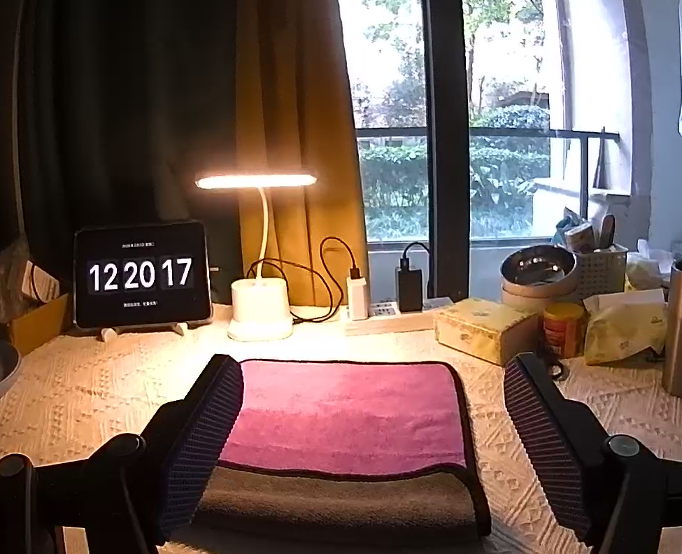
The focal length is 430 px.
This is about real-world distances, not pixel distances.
(1) So how far is point (131,40) from point (245,268)?
Solution: 0.478 m
(2) Please compute the straight-line distance between point (580,325) and point (576,100).
Solution: 2.072 m
(3) Find the real distance, not the image one, between point (285,150) and point (542,32).
Solution: 2.029 m
(4) Please report how much more distance separates the camera from point (576,100) than from point (131,40).
Solution: 1.381 m
(5) Camera-to-point (542,32) range?
Solution: 1.888 m
(6) Which would the camera see as farther away: point (245,268) or point (285,150)?
Solution: point (245,268)
(7) point (580,325) or point (614,426) nearer to camera
Solution: point (614,426)
